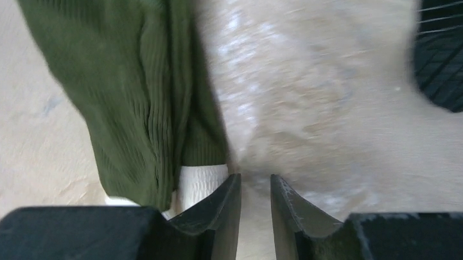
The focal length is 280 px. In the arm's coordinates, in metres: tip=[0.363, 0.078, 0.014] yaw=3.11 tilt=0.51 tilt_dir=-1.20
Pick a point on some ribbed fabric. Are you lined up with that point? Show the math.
Ribbed fabric: at (103, 0)
Going straight down, the gripper lands at: (257, 171)
Gap right in the picture ~ -0.072 m
Gap up in the picture ~ 0.089 m
Picture right, in the arm's axes = (cos(yaw), sin(yaw)) = (cos(3.11), sin(3.11)) = (-1.000, 0.032)
Picture up, in the arm's axes = (-sin(yaw), cos(yaw)) = (-0.032, -1.000)
Move = gap right * picture right + gap up * picture up = -0.072 * (-1.000, 0.032) + 0.089 * (-0.032, -1.000) = (0.069, -0.091) m
New position = tip + move = (0.363, 0.078) + (0.069, -0.091) = (0.432, -0.013) m
Distance to move = sqrt(0.069**2 + (-0.091)**2) = 0.114 m
Lined up (within 0.02 m)? 0.114 >= 0.02, so no
